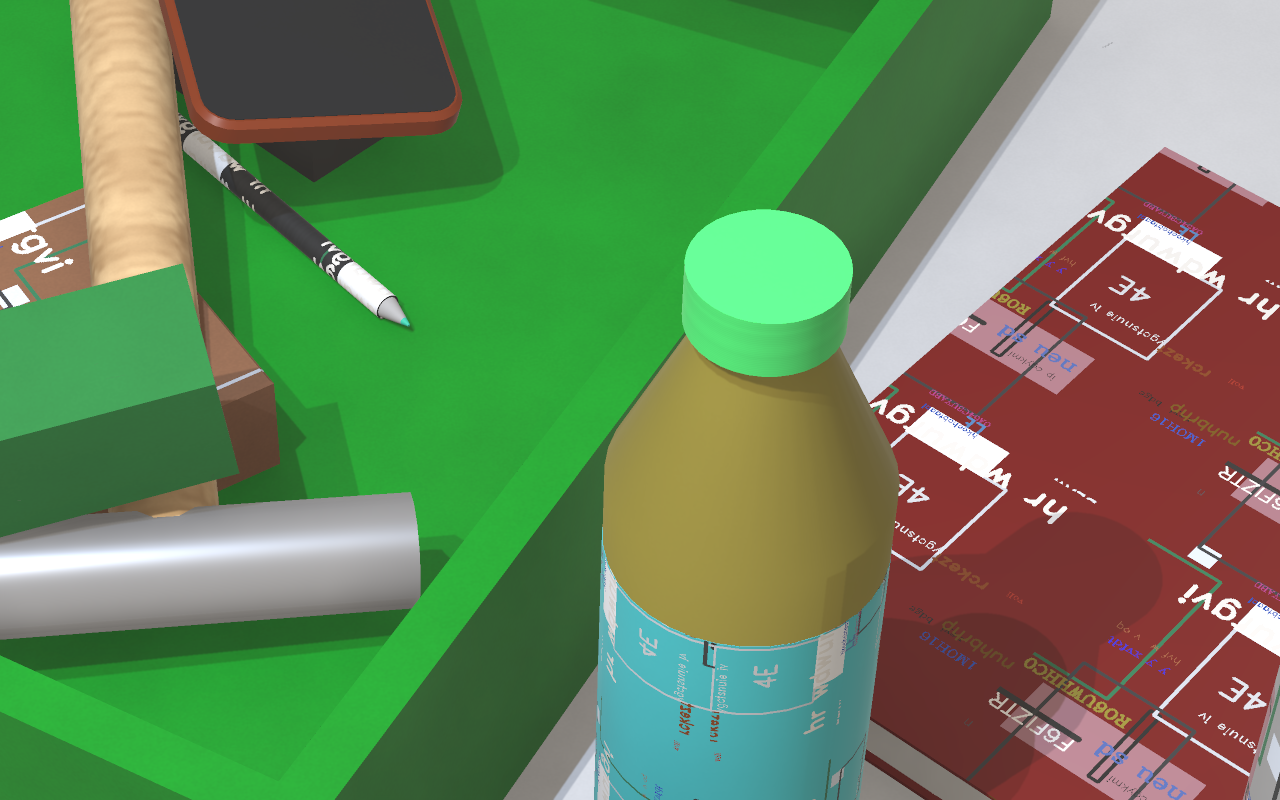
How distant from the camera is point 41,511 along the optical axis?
666 millimetres

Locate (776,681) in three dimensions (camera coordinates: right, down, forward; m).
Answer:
(0.026, 0.054, 0.585)

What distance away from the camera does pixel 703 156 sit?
0.83 metres

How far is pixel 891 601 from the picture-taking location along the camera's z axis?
70.5cm

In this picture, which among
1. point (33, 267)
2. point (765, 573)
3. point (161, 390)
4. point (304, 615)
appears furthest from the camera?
point (33, 267)

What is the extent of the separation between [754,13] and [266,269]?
0.562ft

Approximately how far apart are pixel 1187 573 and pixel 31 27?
364 millimetres

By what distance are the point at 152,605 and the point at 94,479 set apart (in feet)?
0.11

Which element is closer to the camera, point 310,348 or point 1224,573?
point 1224,573

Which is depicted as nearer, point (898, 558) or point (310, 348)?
point (898, 558)

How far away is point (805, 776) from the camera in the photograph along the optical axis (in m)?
0.61

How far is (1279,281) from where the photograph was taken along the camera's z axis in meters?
0.79

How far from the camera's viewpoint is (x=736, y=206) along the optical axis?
0.71m

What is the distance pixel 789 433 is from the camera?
554 mm

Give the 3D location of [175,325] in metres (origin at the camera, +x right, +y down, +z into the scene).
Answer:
(-0.099, -0.016, 0.657)

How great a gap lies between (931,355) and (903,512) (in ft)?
0.18

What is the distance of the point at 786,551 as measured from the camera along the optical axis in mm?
562
